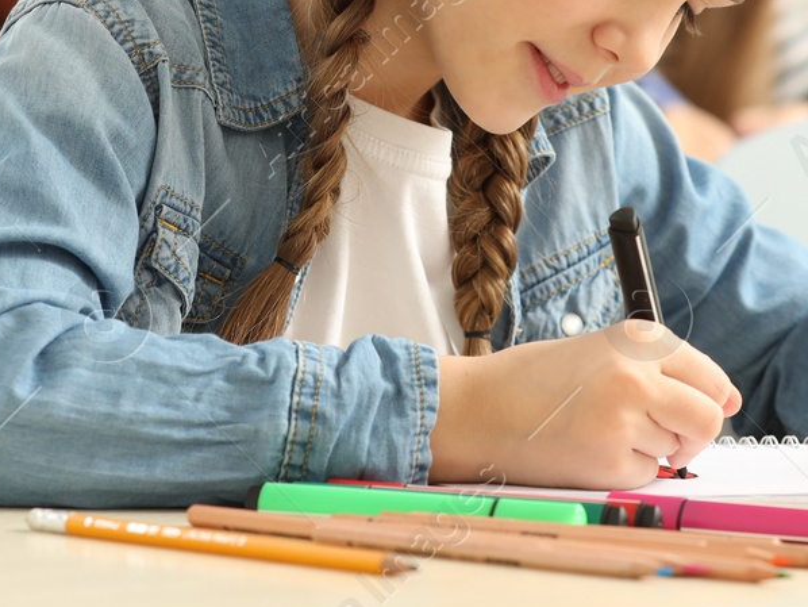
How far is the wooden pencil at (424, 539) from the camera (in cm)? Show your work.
Edges: (188, 512), (661, 569)
Physical size across the line of sight ~ 17.4 cm
Size in the image = sqrt((661 - 188)**2 + (569 - 512)**2) = 476 px
Focal length ~ 4240 px
Depth = focal length * physical size / size in the image = 4240 * 17.4 / 476 = 155.0 cm
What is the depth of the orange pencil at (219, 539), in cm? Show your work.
Edges: (26, 517), (413, 566)
Physical size across the line of sight ~ 14.3 cm
Size in the image = sqrt((413 - 26)**2 + (566 - 517)**2) = 390 px
Depth = focal length * physical size / size in the image = 4240 * 14.3 / 390 = 155.5 cm
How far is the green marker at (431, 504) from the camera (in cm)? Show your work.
Edges: (257, 495), (607, 511)
Physical size across the line of sight ~ 13.3 cm
Size in the image = sqrt((607 - 257)**2 + (511 - 495)**2) = 350 px
Depth = focal length * physical size / size in the image = 4240 * 13.3 / 350 = 161.1 cm
